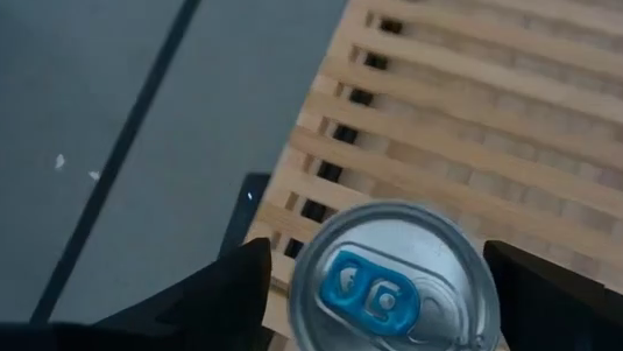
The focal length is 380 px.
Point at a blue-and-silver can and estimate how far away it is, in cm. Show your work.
Pixel: (395, 318)
Endpoints: (289, 301), (497, 301)
Size in the image = 497 − 289 = 208 px
Actual size ≈ 5.1 cm
Depth = focal length × actual size / size in the image = 380 × 5.1 / 208 = 9.3 cm
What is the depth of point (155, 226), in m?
1.275
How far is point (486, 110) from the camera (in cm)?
23.2
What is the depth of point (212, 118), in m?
1.324
